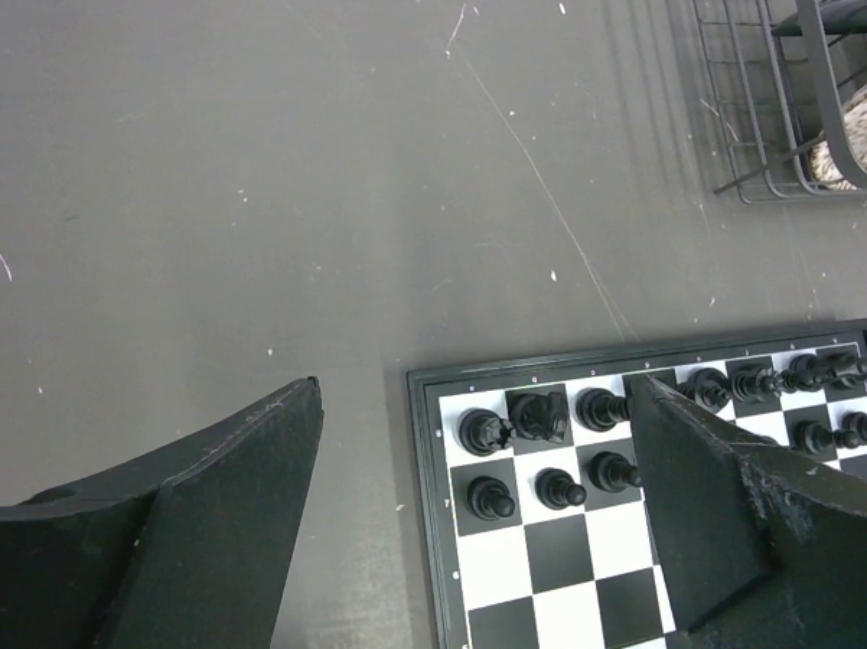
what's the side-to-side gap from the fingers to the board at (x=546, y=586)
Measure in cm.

right by 3.9

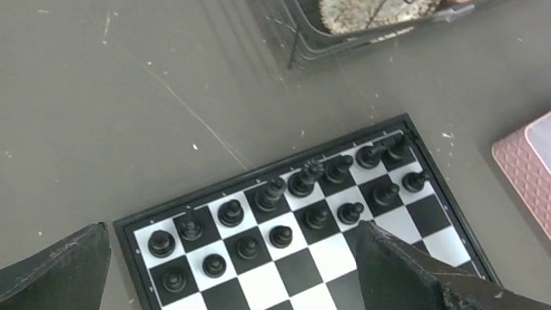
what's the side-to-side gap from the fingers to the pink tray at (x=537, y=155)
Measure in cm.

right by 29.6

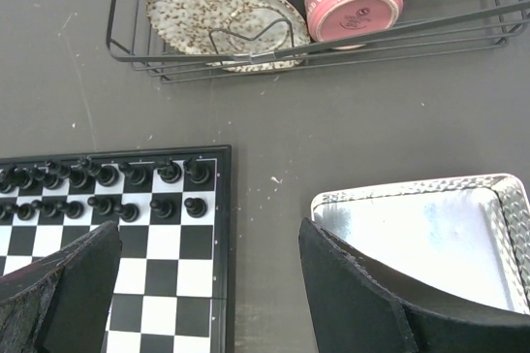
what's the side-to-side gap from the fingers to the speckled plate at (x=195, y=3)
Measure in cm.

left by 2.0

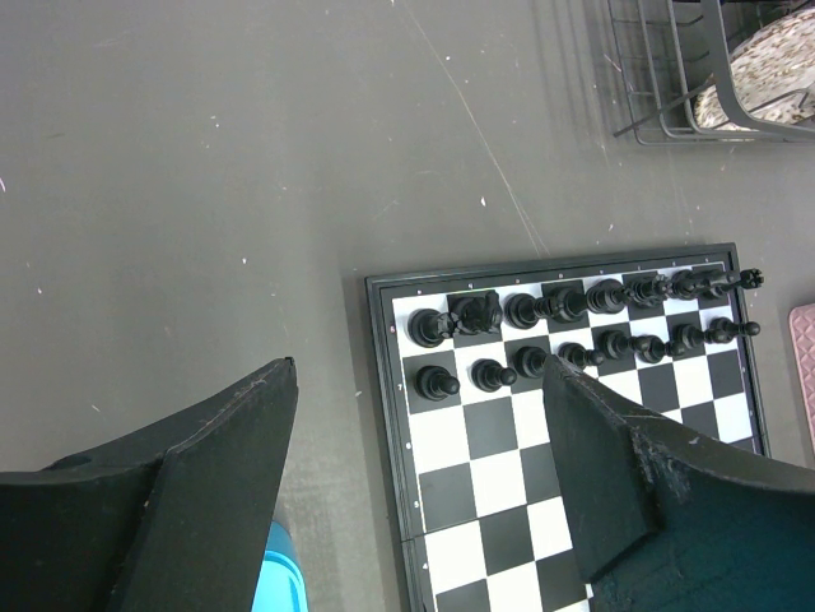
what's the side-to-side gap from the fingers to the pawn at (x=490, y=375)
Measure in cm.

right by 4.6

